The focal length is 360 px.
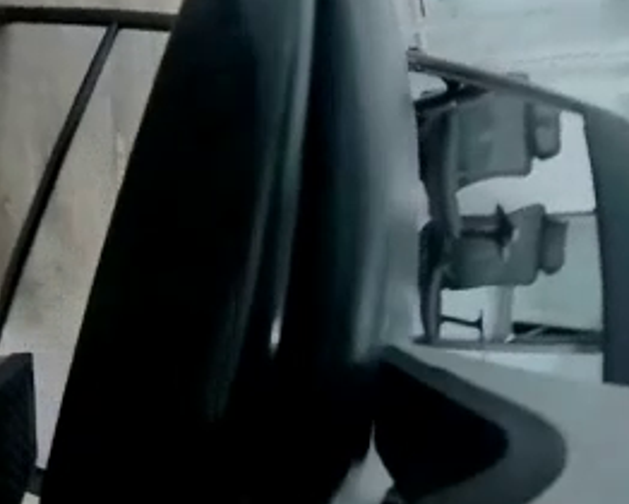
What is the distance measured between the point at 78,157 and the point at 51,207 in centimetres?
8.4

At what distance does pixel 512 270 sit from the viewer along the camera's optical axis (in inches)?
83.98

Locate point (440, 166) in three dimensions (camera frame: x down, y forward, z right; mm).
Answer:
(-301, 1339, 474)

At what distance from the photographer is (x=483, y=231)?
1.686m

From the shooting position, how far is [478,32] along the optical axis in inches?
43.21

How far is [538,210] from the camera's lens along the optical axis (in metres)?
1.936

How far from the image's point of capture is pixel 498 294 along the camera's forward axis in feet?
8.582

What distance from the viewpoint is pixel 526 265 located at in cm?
211.4

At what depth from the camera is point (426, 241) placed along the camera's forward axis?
1.855m

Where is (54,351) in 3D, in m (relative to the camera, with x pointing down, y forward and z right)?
(0.149, 0.403, -0.334)

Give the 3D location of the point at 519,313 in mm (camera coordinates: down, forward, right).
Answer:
(487, 2746, 1550)

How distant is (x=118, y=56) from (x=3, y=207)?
1.010 ft

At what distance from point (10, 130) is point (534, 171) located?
244.6 centimetres

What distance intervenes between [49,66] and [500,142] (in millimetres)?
1973

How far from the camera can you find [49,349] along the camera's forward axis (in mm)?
395

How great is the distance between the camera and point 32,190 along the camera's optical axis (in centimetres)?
35.3

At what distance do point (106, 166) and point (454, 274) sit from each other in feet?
6.759
